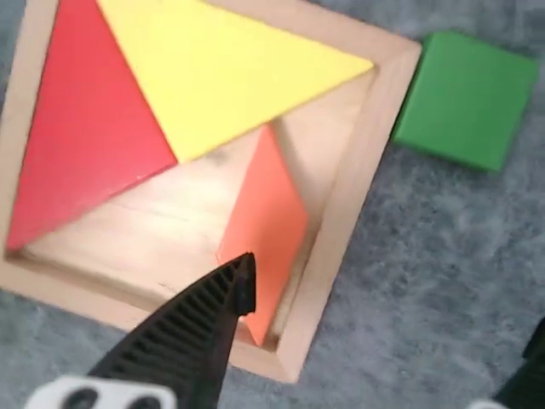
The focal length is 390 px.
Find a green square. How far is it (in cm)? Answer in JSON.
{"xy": [464, 97], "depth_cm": 12.2}
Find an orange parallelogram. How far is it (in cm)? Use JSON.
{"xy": [268, 205], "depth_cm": 13.8}
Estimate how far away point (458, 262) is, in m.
0.14
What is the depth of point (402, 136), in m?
0.12
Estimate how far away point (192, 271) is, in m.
0.15
